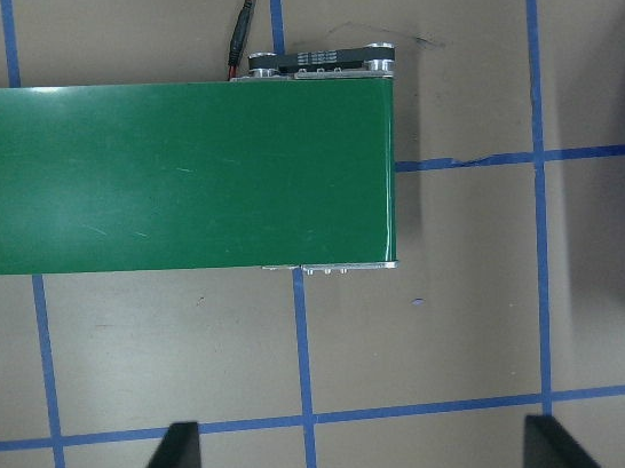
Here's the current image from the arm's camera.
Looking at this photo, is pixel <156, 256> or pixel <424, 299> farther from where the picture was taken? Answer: pixel <424, 299>
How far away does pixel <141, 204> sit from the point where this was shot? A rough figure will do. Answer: 43 cm
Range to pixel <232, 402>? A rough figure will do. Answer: 52 cm
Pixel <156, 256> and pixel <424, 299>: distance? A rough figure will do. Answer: 25 cm
